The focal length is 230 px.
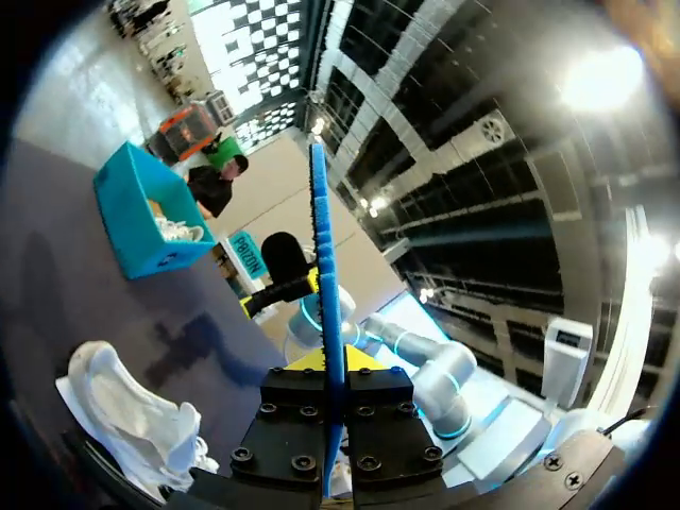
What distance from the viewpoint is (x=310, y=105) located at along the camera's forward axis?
21.523 feet

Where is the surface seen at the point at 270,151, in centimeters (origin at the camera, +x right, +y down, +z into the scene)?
(-82.8, -134.0, 244.2)

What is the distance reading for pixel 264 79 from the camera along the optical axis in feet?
15.398

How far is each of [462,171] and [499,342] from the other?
15.944 feet

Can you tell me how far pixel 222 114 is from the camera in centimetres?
260.0

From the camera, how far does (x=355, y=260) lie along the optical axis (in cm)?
236.8

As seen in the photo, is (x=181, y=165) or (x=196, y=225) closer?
(x=196, y=225)

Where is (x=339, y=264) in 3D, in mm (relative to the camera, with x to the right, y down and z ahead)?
(17, 37, 2356)

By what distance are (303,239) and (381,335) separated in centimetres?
180.5

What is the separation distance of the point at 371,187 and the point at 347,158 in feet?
4.067

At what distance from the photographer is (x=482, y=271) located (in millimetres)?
4933

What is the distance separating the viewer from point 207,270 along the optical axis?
2.678ft

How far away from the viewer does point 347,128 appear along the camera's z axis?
19.362 feet

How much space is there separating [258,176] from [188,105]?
1891mm

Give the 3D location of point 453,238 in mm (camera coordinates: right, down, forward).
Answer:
(2945, -561, 5194)

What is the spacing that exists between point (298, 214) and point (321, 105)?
232.52 inches

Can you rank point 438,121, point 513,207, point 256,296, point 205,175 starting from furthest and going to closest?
point 438,121, point 513,207, point 205,175, point 256,296

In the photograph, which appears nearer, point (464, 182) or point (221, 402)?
point (221, 402)

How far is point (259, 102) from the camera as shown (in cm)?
549.0

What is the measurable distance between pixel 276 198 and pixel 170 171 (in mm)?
1940

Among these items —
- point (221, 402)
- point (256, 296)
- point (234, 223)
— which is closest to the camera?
point (256, 296)

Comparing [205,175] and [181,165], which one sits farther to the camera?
[181,165]

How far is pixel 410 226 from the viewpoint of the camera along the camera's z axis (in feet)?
22.260
